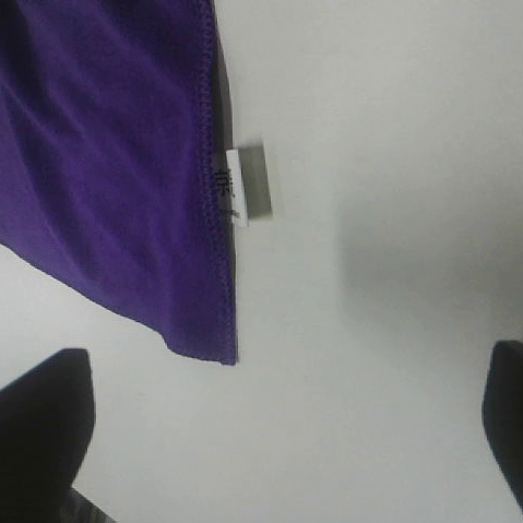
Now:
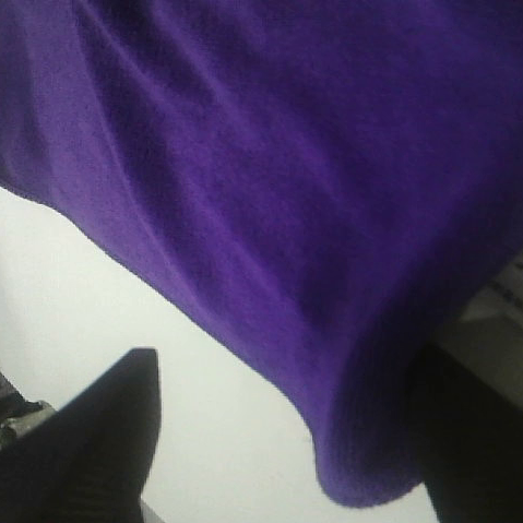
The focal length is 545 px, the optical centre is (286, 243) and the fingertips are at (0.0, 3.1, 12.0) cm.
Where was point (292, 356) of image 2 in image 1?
[135, 291]
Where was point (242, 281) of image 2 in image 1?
[105, 250]
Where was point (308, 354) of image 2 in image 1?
[142, 285]
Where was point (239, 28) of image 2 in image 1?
[89, 93]
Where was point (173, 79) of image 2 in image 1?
[58, 127]
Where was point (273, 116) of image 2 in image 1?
[106, 138]
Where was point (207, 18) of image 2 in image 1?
[74, 89]
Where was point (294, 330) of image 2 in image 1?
[133, 272]
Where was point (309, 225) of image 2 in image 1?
[130, 199]
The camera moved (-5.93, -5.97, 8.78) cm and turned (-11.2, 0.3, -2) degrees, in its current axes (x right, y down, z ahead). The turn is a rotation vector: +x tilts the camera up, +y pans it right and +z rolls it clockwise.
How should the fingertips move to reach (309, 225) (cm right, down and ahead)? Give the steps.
Same point in image 1: (130, 199)
Lens distortion: small
Corrected for the turn = (130, 199) rotated by (11.2, -0.3, 2) degrees = (125, 83)
Parallax in x = 125 - 309 = -184 px
Pixels from centre = 125 - 286 = -161 px
Depth = (focal length * move right - pixels from centre * move ahead) / parallax = (545 * (-5.93) - (-161) * 8.78) / (-184) = (-3231.85 - (-1413.58)) / (-184) = -1818.27 / (-184) = 9.9 cm
Right of the camera = (x - centre x) * depth / focal length = (309 - 286) * 9.9 / 545 = 0.4 cm
Down from the camera = (y - centre y) * depth / focal length = (225 - 243) * 9.9 / 545 = -0.3 cm
From the fingertips = (right, down, depth) - fingertips = (0.4, -0.3, 9.9) - (0.0, 3.1, 12.0) = (0.4, -3.4, -2.1) cm
Between the fingers? no
